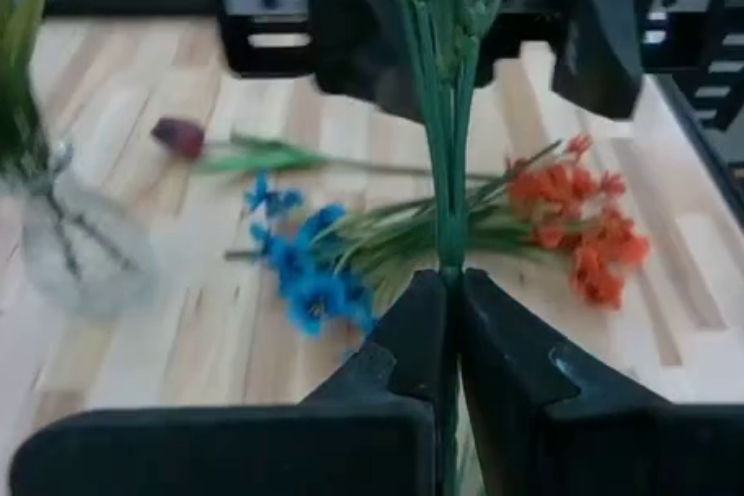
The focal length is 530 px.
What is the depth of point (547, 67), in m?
0.61
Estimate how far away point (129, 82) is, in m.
0.57
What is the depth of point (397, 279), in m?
0.40
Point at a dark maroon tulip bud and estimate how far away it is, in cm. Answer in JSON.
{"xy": [178, 134], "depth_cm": 47.0}
